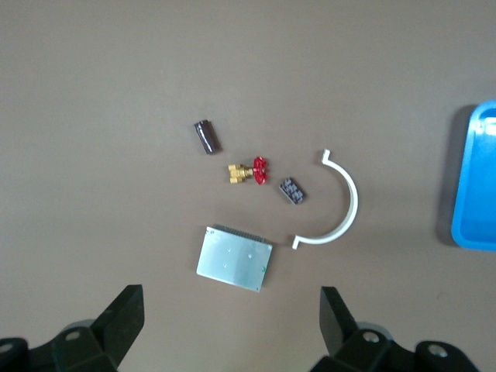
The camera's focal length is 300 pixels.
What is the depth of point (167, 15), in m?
0.56
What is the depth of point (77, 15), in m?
0.58
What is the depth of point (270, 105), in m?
0.57
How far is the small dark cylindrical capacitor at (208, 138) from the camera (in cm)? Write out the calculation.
Actual size ≈ 6.3 cm
Endpoints: (201, 120), (214, 152)
Size in the image = √((214 − 201)² + (152 − 120)²) = 35 px
Depth = focal length × actual size / size in the image = 300 × 6.3 / 35 = 54.0 cm
